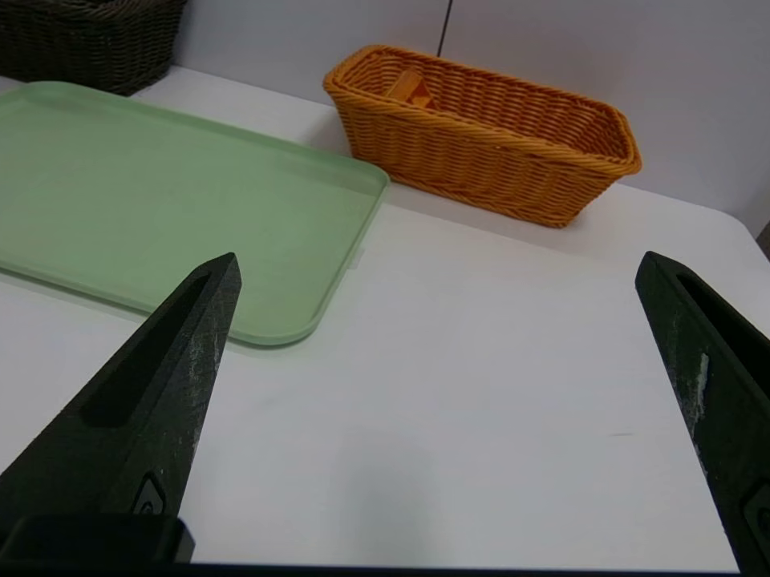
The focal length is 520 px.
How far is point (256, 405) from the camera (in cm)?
28.3
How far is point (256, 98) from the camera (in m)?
0.626
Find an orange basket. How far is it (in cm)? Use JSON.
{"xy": [516, 169], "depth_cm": 46.1}
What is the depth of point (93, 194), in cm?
40.3
